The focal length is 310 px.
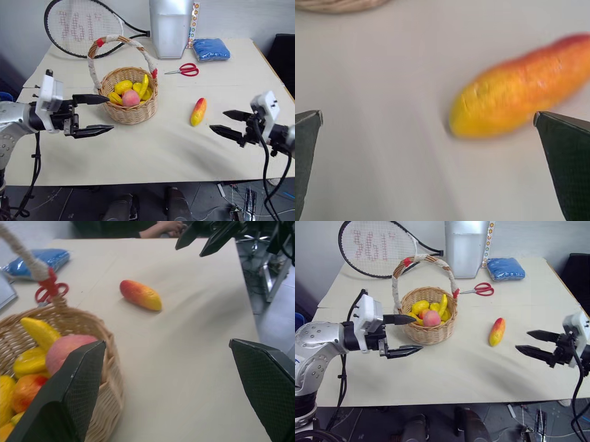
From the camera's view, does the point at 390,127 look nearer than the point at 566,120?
No

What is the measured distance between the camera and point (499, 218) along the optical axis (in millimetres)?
201

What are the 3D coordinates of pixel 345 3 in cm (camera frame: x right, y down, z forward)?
(-9.4, -10.4, 28.8)

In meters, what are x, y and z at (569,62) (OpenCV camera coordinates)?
(0.085, -0.033, 0.217)

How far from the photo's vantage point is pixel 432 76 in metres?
0.259

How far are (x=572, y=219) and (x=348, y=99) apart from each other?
0.204 metres

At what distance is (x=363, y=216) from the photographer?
20.5 centimetres

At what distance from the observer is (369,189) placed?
8.43 inches

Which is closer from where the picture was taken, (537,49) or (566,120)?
(566,120)

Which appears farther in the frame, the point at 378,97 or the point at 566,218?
the point at 378,97

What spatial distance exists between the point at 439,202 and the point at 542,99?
0.319ft

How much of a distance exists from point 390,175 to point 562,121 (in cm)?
15.2

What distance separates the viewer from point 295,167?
0.252 feet

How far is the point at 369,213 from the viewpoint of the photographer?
20.6 cm

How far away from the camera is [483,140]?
228 millimetres

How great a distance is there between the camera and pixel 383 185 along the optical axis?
0.216 metres

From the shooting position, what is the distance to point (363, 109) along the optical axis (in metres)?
0.247

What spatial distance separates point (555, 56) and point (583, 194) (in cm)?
15.4

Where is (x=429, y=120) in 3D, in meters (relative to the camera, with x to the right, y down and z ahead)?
(-0.010, 0.008, 0.239)

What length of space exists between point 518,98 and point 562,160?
0.407 feet
